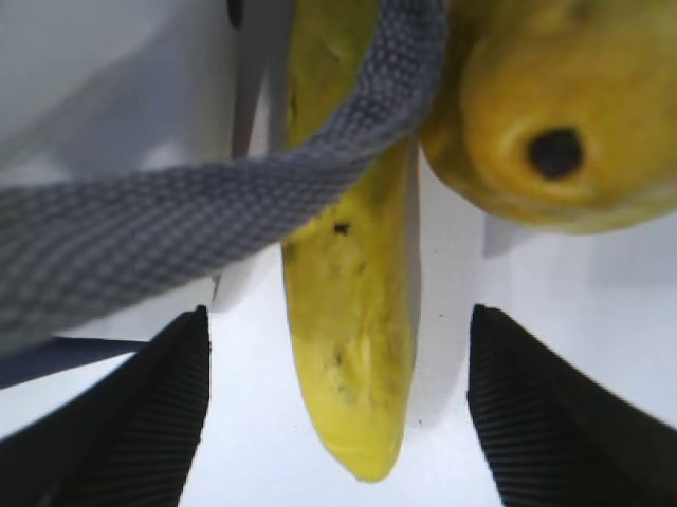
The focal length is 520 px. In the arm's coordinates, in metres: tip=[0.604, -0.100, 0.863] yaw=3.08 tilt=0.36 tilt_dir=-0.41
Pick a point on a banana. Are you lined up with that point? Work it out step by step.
Banana: pixel (354, 338)
Where the gripper would land: (335, 343)
Offset right in the image ≈ 0.004 m
Offset up in the image ≈ 0.002 m
Image right, in the arm's axes = (cos(yaw), sin(yaw)) = (cos(3.08), sin(3.08)) = (-0.998, 0.062)
Image up, in the arm's axes = (-sin(yaw), cos(yaw)) = (-0.062, -0.998)
Move = offset right · image right + offset up · image up = 0.004 · (-0.998, 0.062) + 0.002 · (-0.062, -0.998) = (-0.004, -0.002) m
Target = tip + move = (0.604, -0.100) + (-0.004, -0.002) = (0.600, -0.102) m
Length of the move = √((-0.004)² + (-0.002)²) = 0.004 m
Lined up (within 0.02 m)? 0.004 < 0.02, so yes
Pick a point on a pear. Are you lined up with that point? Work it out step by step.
Pear: pixel (561, 127)
Where the gripper would land: (335, 343)
Offset right in the image ≈ 0.040 m
Offset up in the image ≈ 0.054 m
Image right, in the arm's axes = (cos(yaw), sin(yaw)) = (cos(3.08), sin(3.08)) = (-0.998, 0.062)
Image up, in the arm's axes = (-sin(yaw), cos(yaw)) = (-0.062, -0.998)
Move = offset right · image right + offset up · image up = 0.040 · (-0.998, 0.062) + 0.054 · (-0.062, -0.998) = (-0.043, -0.051) m
Target = tip + move = (0.604, -0.100) + (-0.043, -0.051) = (0.561, -0.151) m
Length of the move = √((-0.043)² + (-0.051)²) = 0.067 m
Lined up (within 0.02 m)? 0.067 ≥ 0.02, so no
